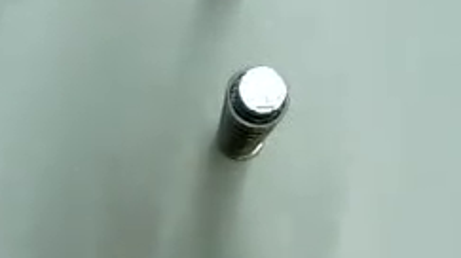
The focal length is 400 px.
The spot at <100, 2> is 0.0 cm above the work surface.
